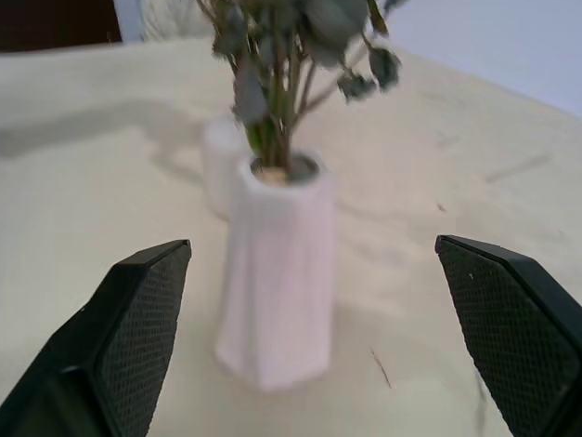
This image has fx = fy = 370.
Quick one: depth of the point at (226, 309)?
A: 11.3 centimetres B: 21.3 centimetres

B

hey which is further back, the point at (278, 339) or the point at (480, 250)
A: the point at (480, 250) B: the point at (278, 339)

B

In this image, which is closer: the point at (219, 144) or the point at (303, 269)?
A: the point at (303, 269) B: the point at (219, 144)

A

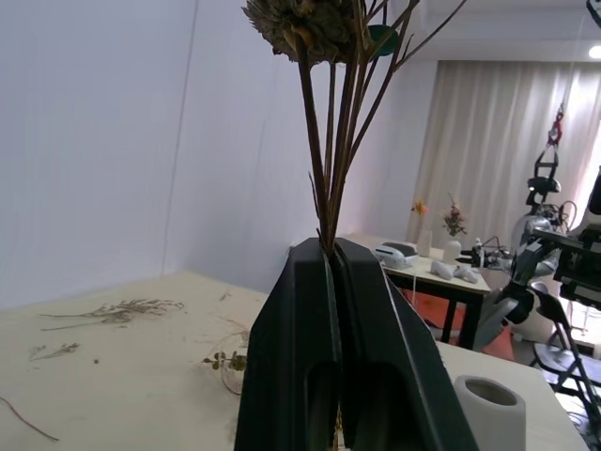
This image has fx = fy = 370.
Quick one: depth of the point at (202, 137)?
A: 42.3 centimetres B: 88.9 centimetres

B

hey which is further back, the point at (355, 298) or the point at (90, 302)
A: the point at (90, 302) B: the point at (355, 298)

A

In this image, which is closer: the point at (357, 287) or the point at (181, 41)?
A: the point at (357, 287) B: the point at (181, 41)

A

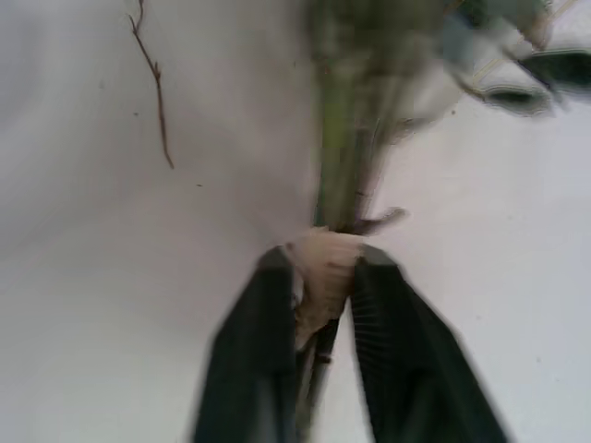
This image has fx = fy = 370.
Quick one: depth of the point at (254, 281)?
A: 5.6 centimetres B: 3.7 centimetres C: 8.6 centimetres D: 2.4 centimetres

C

